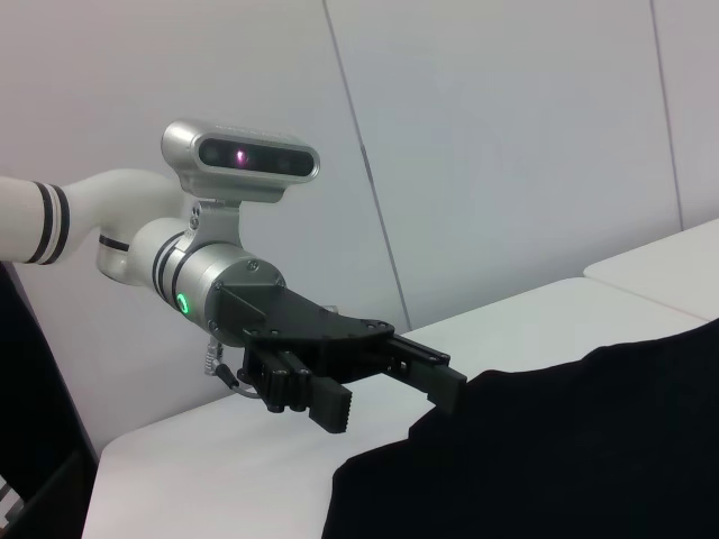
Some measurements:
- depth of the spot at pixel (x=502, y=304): 818 mm.
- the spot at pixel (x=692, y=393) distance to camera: 528 mm.
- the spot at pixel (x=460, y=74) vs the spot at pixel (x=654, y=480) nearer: The spot at pixel (x=654, y=480).
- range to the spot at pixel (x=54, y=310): 774 mm.
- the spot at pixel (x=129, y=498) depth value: 624 mm.
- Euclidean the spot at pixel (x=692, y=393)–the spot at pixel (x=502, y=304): 307 mm.
